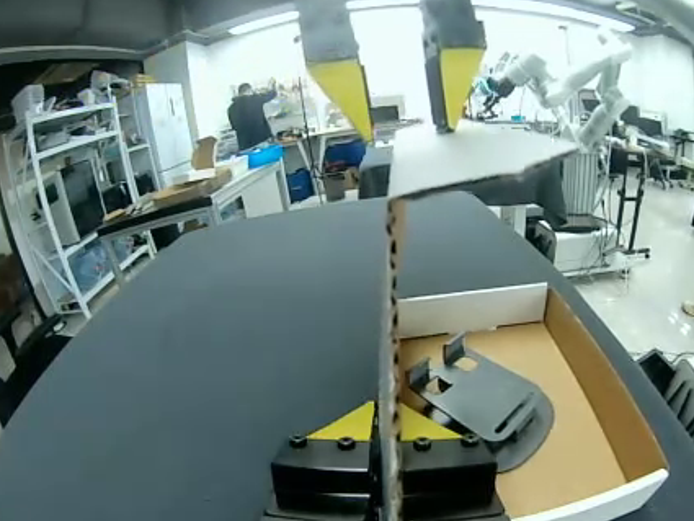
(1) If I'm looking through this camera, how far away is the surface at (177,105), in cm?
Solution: I'd estimate 352.1 cm.
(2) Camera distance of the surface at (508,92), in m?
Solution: 1.212 m from the camera.
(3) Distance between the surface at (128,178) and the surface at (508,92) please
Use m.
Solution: Straight line: 3.234 m.
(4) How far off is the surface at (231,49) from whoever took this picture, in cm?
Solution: It's roughly 395.4 cm from the lens.
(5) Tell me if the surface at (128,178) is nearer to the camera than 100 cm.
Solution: No
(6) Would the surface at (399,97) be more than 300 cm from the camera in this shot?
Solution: Yes
